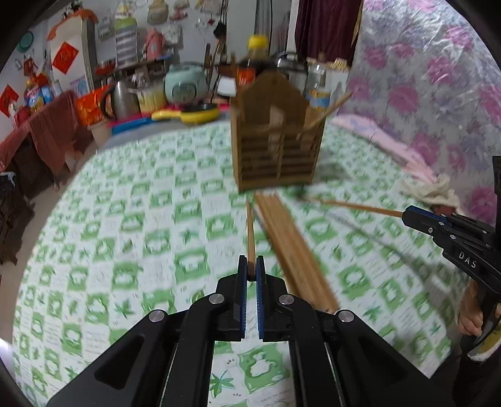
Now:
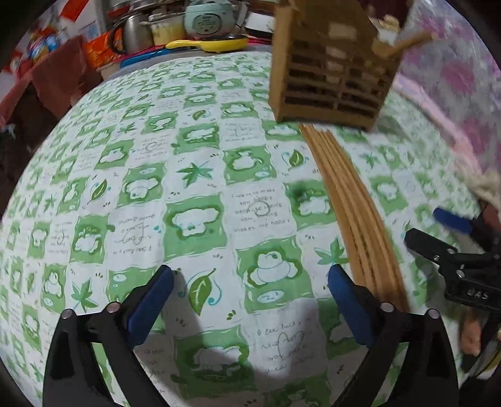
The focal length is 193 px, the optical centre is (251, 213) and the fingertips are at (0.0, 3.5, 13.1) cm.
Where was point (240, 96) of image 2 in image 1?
[213, 174]
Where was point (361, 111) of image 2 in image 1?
[300, 172]
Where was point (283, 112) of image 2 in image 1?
[242, 186]
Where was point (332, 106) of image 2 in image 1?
[276, 175]
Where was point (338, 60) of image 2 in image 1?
[274, 142]
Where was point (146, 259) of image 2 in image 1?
[166, 284]
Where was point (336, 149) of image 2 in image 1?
[278, 207]
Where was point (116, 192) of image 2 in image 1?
[141, 248]
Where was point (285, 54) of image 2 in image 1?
[236, 148]
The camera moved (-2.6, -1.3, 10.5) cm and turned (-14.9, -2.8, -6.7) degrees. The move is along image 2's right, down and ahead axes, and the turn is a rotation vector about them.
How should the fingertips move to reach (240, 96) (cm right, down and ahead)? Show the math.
Match in image 1: (213, 174)
Lens distortion: too large to triangulate
Depth by eye ~ 23.0 cm
Right of the camera ~ -1.6 cm
Down from the camera ~ -16.0 cm
Offset = (right, down, depth) - fingertips = (-1.6, -16.0, 23.0) - (0.0, 3.5, 13.1) = (-1.6, -19.5, 9.9) cm
Is that point where the fingertips would close? no
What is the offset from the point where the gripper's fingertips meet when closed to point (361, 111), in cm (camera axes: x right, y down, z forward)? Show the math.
Match in image 1: (300, 172)
Lens distortion: too large to triangulate
Depth by eye ~ 19.2 cm
Right of the camera ~ 14.1 cm
Down from the camera ~ -13.1 cm
Offset = (right, down, depth) - fingertips = (14.1, -13.1, 19.2) - (0.0, 3.5, 13.1) = (14.1, -16.6, 6.1) cm
Is that point where the fingertips would close? no
